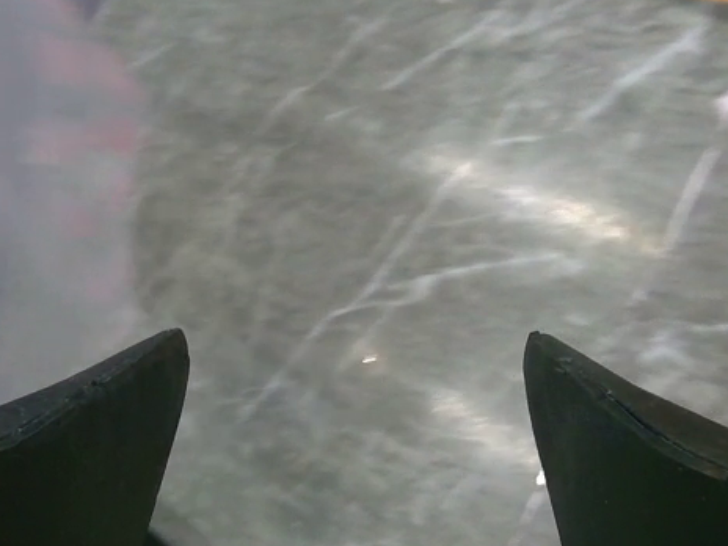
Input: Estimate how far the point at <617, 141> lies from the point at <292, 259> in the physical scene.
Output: About 21.7 cm.
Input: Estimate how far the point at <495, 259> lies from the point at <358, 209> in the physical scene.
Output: About 9.7 cm.
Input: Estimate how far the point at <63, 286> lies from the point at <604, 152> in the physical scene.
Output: About 45.0 cm.
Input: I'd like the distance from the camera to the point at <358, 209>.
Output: About 40.1 cm.
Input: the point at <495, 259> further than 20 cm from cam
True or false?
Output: True.
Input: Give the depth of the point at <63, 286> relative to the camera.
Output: About 53.8 cm.
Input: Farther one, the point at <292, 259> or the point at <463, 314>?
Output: The point at <292, 259>.
